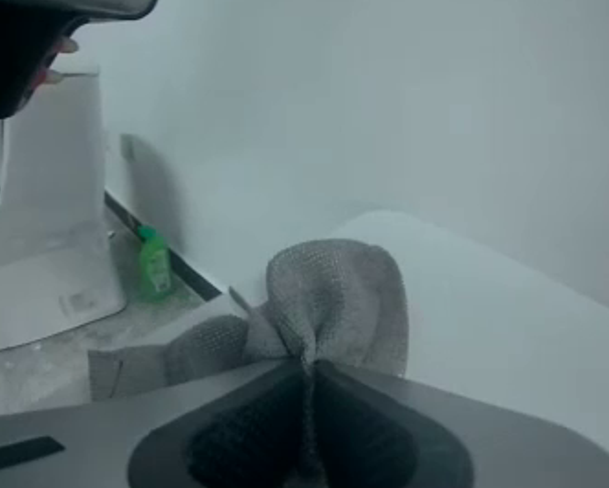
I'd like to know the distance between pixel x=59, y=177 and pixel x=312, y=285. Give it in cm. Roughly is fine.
61

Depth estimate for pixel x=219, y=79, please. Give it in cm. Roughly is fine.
48

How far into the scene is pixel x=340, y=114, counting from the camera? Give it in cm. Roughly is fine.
37

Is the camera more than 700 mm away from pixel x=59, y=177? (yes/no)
No

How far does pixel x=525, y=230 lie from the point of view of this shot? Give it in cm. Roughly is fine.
27

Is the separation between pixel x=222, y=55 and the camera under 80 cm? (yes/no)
Yes

